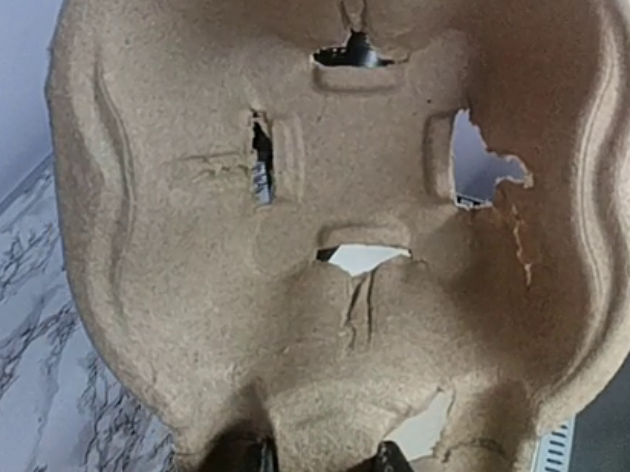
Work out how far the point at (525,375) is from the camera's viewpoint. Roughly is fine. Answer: 9 cm
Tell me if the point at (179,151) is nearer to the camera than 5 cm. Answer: No
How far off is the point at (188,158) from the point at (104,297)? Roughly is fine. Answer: 3 cm
